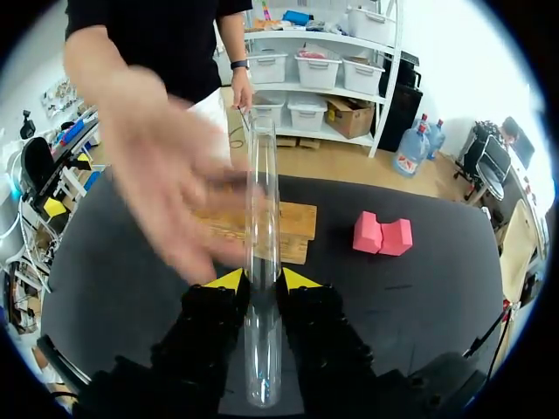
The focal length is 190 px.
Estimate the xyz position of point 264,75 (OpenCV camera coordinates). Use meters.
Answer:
(-0.030, -0.913, 1.087)

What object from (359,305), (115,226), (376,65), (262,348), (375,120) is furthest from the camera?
(375,120)

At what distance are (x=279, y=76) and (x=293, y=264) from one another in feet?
4.310

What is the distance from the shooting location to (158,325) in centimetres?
18.0

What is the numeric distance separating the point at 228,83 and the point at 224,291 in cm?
369.2

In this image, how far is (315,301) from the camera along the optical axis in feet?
0.238

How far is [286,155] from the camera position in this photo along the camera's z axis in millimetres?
1526

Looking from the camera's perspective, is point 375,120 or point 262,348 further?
point 375,120

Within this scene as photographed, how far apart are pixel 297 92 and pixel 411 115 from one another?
107.4 cm

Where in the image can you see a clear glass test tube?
(261,219)

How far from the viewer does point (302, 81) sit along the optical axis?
3.434 ft

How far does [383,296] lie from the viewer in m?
0.191

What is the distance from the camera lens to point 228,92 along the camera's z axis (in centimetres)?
266.0

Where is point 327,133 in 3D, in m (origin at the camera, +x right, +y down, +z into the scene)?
(0.486, -0.577, 1.403)

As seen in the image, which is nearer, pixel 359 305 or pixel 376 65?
pixel 359 305

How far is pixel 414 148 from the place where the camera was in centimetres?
108.7

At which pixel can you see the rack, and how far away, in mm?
[295,223], 173 mm

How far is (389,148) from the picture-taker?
147.4 centimetres

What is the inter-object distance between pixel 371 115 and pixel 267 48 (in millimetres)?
1092
